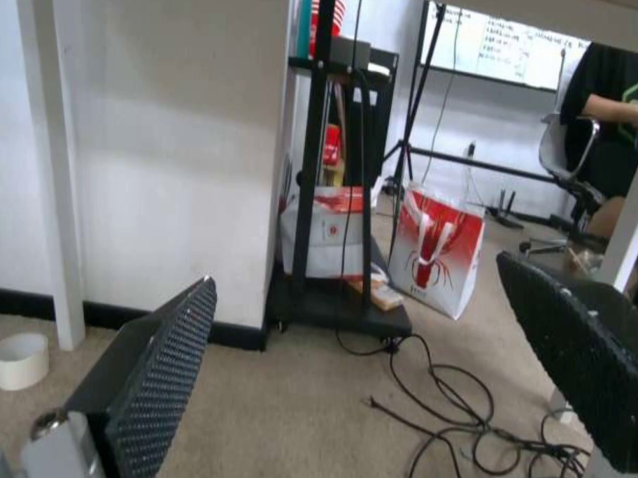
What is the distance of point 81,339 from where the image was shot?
808 millimetres

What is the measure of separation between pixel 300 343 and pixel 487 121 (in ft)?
8.431

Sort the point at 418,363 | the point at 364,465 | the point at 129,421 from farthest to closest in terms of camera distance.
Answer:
1. the point at 418,363
2. the point at 364,465
3. the point at 129,421

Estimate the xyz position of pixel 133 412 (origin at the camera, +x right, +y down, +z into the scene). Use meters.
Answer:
(-0.039, 0.027, 0.071)

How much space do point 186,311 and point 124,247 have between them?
84.1 cm

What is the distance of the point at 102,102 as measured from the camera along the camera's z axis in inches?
29.10

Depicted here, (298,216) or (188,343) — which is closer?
(188,343)

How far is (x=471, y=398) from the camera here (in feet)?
2.934

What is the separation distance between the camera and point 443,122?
9.267 feet

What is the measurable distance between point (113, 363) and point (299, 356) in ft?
2.816

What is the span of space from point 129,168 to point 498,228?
2.649 metres

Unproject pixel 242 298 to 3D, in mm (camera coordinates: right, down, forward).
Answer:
(-193, 113, 864)

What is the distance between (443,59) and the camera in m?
2.432

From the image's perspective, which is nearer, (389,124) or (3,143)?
(3,143)

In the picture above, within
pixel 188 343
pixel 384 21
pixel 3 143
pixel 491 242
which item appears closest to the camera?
pixel 188 343

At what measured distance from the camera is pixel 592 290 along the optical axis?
0.085 meters

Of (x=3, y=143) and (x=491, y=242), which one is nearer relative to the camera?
(x=3, y=143)

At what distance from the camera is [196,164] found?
2.554ft

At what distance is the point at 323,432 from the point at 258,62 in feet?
1.999

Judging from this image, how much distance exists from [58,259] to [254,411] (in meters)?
0.482

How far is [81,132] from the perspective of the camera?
752 millimetres

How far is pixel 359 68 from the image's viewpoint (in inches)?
34.82

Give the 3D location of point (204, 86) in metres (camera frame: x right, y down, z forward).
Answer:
(-0.246, -0.247, 0.740)
